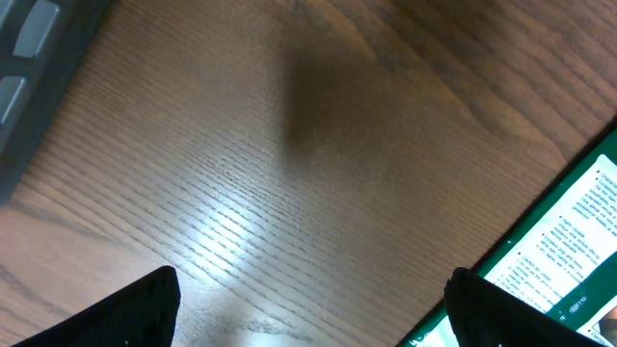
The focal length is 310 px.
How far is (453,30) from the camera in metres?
0.190

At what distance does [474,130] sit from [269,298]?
0.176 metres

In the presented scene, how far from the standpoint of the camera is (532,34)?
19.1 cm

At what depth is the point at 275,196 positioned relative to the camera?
204mm

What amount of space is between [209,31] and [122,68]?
0.191 feet

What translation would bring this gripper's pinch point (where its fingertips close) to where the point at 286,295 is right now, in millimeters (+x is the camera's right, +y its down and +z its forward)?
(-15, 50, 120)

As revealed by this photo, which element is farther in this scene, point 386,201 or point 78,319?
point 386,201

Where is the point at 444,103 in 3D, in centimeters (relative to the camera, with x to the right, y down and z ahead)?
(8.5, -4.5, 19.7)

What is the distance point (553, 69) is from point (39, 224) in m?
0.347

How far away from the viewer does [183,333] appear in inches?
8.58

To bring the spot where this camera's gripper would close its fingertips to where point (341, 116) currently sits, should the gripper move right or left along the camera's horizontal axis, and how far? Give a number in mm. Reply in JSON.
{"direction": "right", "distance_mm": 21}

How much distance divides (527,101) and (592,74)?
43 mm

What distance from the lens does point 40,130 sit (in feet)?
0.612

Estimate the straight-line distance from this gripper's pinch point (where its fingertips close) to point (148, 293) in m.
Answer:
0.043

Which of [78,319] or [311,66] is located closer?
[78,319]

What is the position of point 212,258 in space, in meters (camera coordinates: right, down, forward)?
(-0.066, 0.057, 0.210)

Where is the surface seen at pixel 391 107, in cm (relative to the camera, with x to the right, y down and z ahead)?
(5.1, -4.2, 19.7)

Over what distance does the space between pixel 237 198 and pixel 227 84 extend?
0.072 m

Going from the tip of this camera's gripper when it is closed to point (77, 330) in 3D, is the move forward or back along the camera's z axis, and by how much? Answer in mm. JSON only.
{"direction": "back", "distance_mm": 37}

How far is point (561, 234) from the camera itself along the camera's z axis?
7.81 inches

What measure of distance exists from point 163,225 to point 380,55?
17.6cm

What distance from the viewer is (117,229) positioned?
8.10 inches

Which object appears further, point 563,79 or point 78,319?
point 563,79

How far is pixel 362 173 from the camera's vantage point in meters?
0.203

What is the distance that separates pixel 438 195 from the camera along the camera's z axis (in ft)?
0.676
